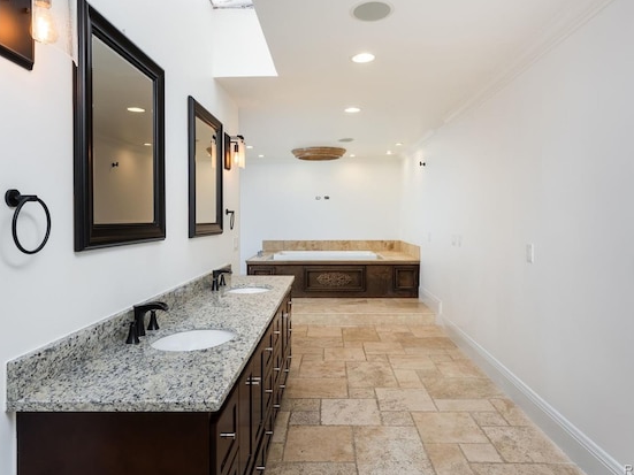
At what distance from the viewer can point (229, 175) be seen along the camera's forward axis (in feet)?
11.0

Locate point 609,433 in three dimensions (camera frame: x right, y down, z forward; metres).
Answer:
(1.40, 0.94, 1.73)

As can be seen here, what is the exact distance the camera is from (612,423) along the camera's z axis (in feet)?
5.60

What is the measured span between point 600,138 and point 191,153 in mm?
2270

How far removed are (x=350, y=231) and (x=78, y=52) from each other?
600 cm

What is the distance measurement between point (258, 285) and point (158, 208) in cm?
108

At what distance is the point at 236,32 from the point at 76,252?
2.28 m

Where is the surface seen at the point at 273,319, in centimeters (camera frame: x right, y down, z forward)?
(-25, 47, 213)

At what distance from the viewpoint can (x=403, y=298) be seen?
5677 mm

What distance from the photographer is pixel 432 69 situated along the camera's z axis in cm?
275

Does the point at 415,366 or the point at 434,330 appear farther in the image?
the point at 434,330

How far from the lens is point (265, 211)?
23.8 ft

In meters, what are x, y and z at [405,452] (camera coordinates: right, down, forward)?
(0.51, 1.24, 2.12)

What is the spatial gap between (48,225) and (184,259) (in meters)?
1.19

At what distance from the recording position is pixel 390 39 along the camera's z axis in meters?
2.29

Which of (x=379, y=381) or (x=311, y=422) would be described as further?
(x=379, y=381)

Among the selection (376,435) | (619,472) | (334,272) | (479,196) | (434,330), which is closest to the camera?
(619,472)

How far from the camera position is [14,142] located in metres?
1.07

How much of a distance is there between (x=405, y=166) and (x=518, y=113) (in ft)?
13.1

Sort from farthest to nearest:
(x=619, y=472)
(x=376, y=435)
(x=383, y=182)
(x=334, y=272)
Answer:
(x=383, y=182), (x=334, y=272), (x=376, y=435), (x=619, y=472)

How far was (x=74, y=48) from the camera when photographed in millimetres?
1200

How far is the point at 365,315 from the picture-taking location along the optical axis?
15.6ft

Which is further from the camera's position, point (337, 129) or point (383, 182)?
point (383, 182)
